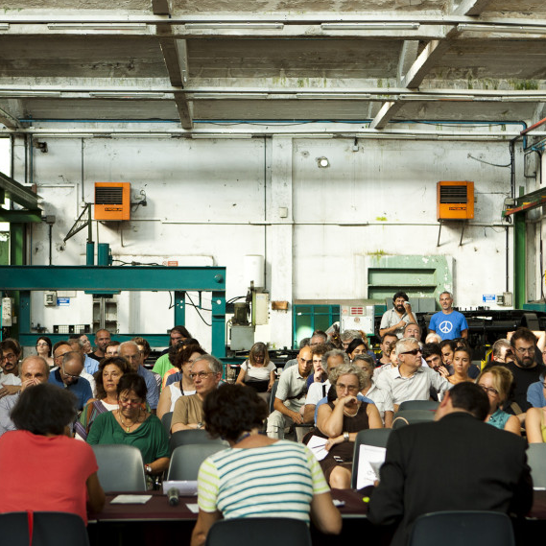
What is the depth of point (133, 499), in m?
4.000
